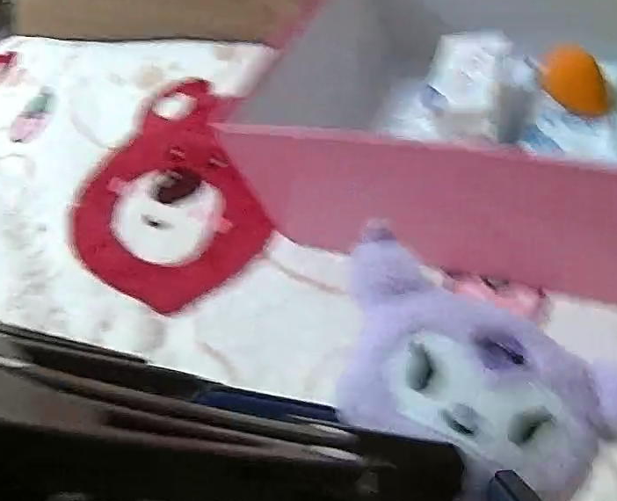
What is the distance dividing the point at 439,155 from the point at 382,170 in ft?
0.119

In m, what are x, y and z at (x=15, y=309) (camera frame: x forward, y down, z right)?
(0.477, 0.038, -0.222)

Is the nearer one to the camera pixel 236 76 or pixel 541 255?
pixel 541 255

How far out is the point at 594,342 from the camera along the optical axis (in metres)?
0.316

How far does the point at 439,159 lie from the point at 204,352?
0.182m

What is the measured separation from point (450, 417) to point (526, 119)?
317 mm

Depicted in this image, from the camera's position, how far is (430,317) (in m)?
0.130

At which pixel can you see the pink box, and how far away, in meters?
(485, 205), 0.312 meters

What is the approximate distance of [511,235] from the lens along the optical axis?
321 mm

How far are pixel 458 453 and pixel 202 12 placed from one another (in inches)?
24.02

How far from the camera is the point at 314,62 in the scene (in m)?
0.426

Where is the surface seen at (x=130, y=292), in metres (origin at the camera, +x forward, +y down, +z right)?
(0.453, 0.026, -0.122)

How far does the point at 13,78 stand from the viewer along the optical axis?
774 mm

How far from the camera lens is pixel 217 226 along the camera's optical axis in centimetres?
46.6

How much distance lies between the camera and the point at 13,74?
0.782m

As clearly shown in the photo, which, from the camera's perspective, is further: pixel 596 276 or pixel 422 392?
pixel 596 276

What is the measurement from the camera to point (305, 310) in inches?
15.45

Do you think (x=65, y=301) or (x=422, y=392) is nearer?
(x=422, y=392)
